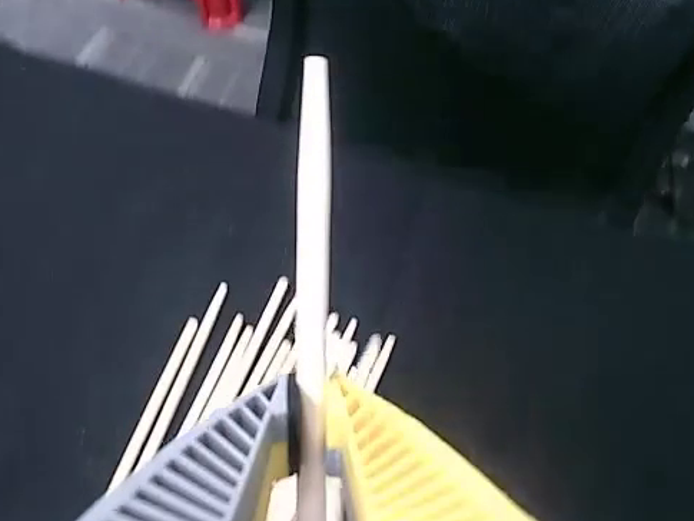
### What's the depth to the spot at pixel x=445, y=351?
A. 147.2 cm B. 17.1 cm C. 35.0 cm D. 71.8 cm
C

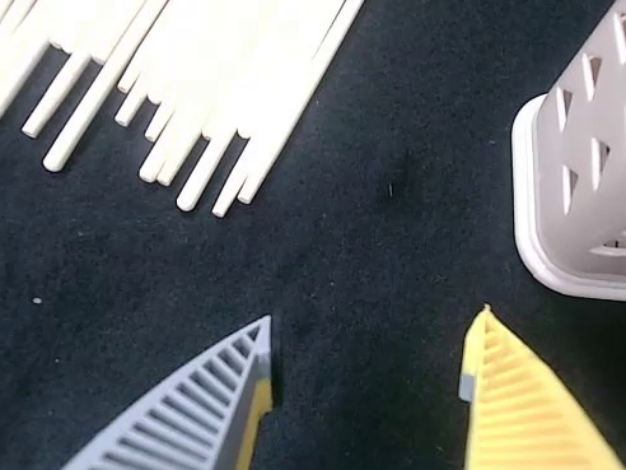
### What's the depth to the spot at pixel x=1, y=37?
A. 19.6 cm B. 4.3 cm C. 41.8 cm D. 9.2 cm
A

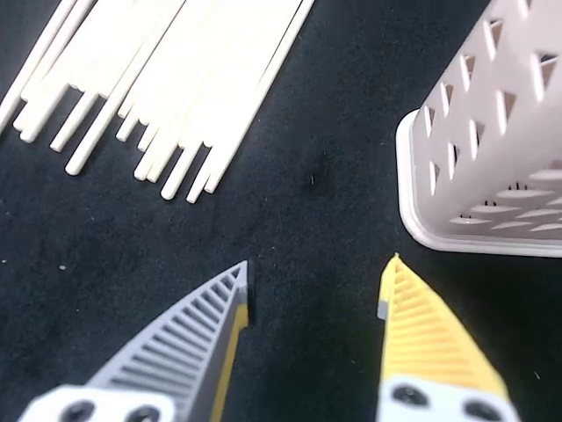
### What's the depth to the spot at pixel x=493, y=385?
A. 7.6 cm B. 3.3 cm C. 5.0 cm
A

